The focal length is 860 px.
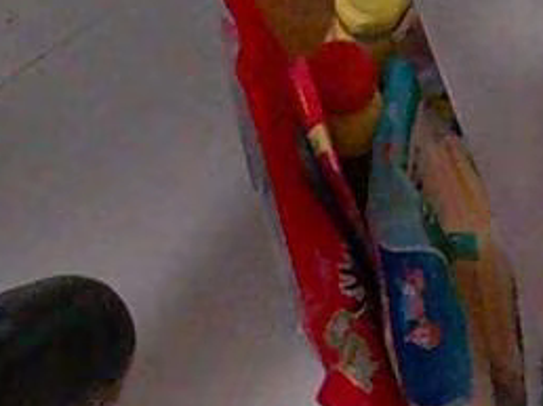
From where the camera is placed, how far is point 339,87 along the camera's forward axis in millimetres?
372

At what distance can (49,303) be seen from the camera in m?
0.089

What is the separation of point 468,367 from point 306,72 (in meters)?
0.141

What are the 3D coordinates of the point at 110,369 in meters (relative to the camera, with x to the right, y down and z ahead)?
(-0.019, 0.020, 0.100)

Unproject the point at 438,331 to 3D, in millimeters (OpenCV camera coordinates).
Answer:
(69, 53, 345)

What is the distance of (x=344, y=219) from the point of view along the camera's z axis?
36.0 centimetres

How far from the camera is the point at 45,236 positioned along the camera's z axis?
682mm

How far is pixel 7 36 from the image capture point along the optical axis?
71.8 cm

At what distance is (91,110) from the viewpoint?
27.86 inches

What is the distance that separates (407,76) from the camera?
1.238 ft

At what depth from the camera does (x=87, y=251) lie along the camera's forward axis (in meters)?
0.679

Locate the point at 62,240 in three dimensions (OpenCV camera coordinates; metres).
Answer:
(-0.164, 0.031, 0.681)

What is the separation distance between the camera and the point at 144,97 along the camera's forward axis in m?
0.711
